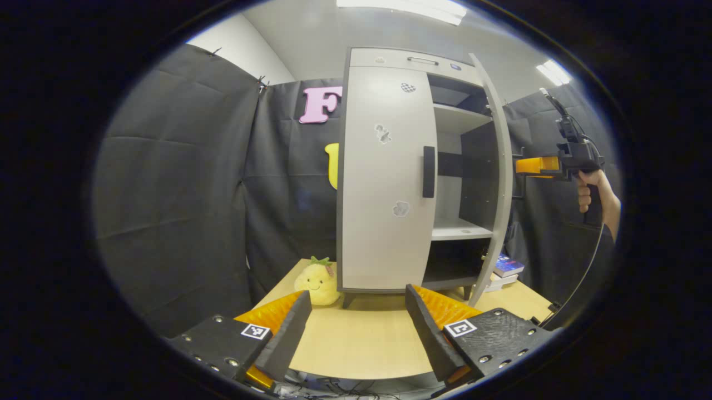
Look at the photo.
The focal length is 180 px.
dist the shelves at <459, 229> to the yellow plush toy at <318, 282>	56 cm
camera range to the shelves at <459, 229>	58 cm
which farther the shoe cabinet at <384, 178> or the yellow plush toy at <318, 282>	the yellow plush toy
sensor-to-spot at <500, 209> distance	45 cm
the spot at <444, 315> depth estimate	8 cm
the spot at <478, 168> depth from viewpoint	57 cm
dist the spot at <472, 281> to the shoe cabinet at <384, 178>	59 cm
spatial distance the spot at <315, 243> to the spot at <478, 168>	96 cm
